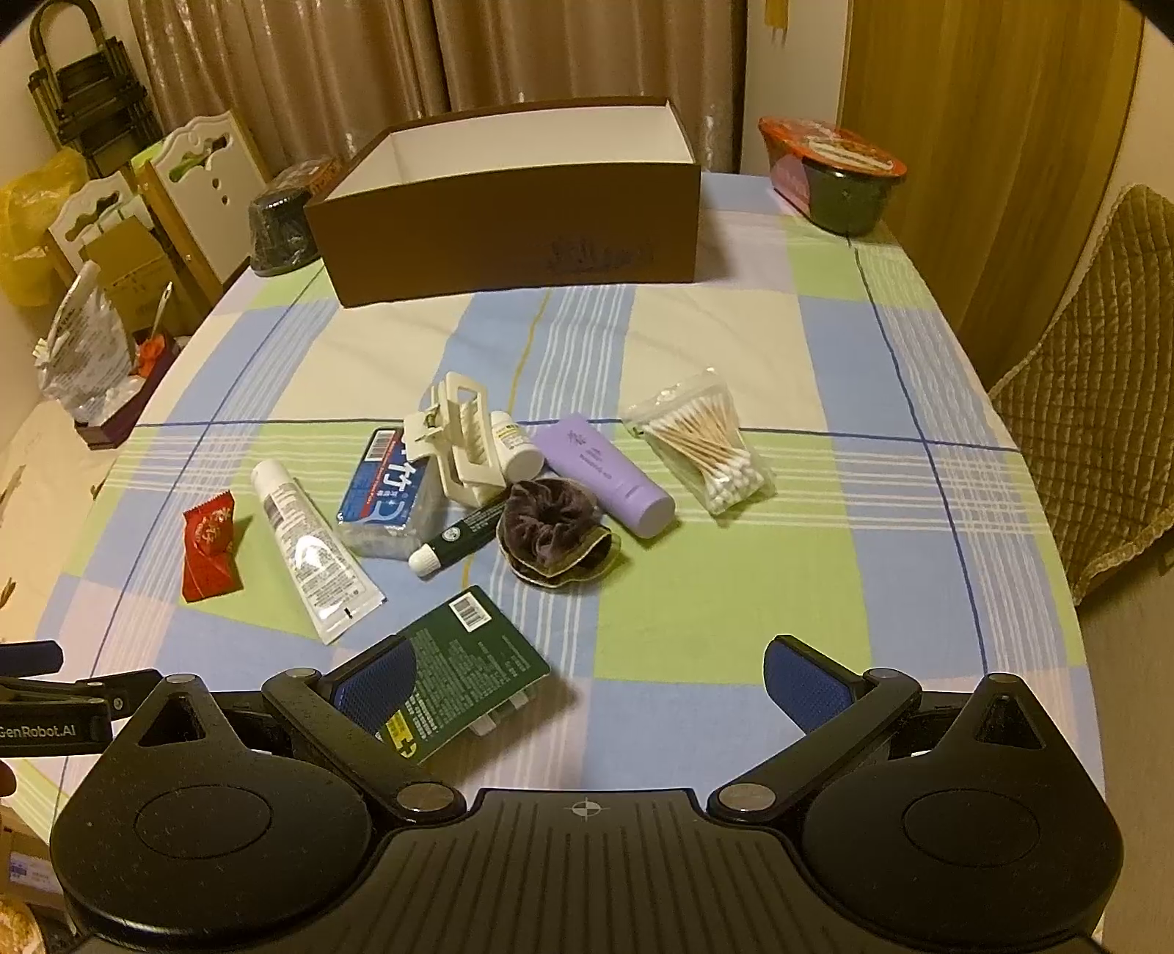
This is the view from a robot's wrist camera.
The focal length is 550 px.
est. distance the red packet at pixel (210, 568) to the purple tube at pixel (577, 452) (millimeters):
245
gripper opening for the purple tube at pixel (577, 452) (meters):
0.03
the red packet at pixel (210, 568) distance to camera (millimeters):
286
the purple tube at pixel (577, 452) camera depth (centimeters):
32
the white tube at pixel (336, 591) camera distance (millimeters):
285
